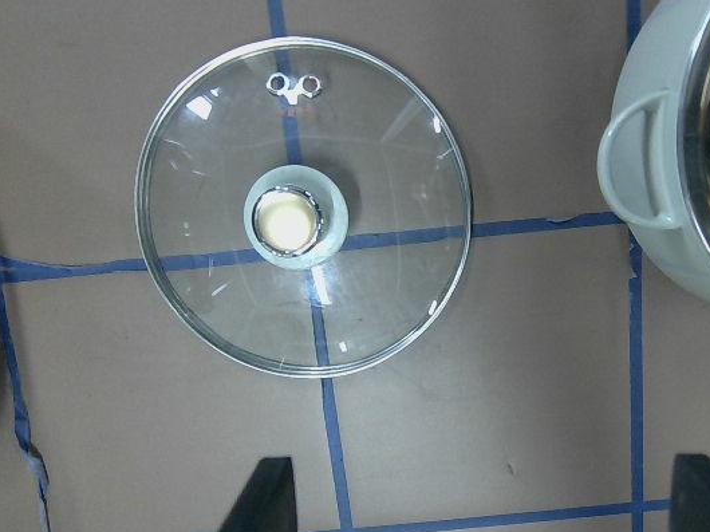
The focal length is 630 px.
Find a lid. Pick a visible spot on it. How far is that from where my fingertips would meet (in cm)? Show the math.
Where the fingertips would meet: at (482, 471), depth ≈ 15.9 cm
Lid: at (302, 193), depth ≈ 39.0 cm
Forward = object depth - fingertip depth = 39.0 - 15.9 = 23.1 cm
Right of the fingertips ≈ -9.5 cm
Down from the fingertips ≈ -11.7 cm
Distance = √(forward² + right² + down²) = √(23.1² + (-9.5)² + (-11.7)²) = 27.6 cm
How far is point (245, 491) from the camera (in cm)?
12.6
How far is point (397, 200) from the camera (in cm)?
44.7
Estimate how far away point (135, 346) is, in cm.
47.0
